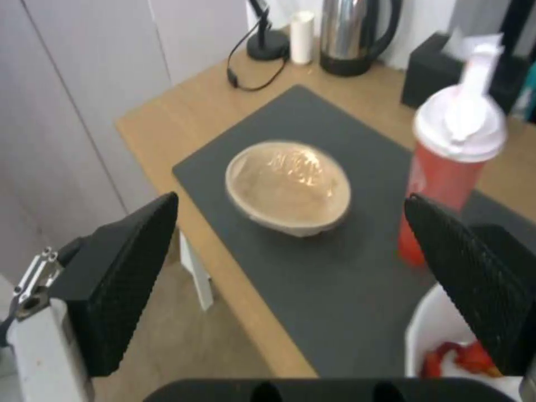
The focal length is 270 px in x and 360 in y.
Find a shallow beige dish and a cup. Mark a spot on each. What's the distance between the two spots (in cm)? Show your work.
Shallow beige dish: pixel (287, 186), depth ≈ 50.2 cm
Cup: pixel (302, 23), depth ≈ 75.4 cm
Gap across the image ≈ 35.6 cm
Depth gap = 75.4 − 50.2 = 25.2 cm
Total distance = √(gap across the image² + depth gap²) = √(35.6² + 25.2²) = 43.6 cm
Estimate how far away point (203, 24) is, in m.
1.197
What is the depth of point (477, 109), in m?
0.267
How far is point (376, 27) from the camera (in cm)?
72.1
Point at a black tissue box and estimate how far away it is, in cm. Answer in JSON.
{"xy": [432, 71], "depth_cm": 58.6}
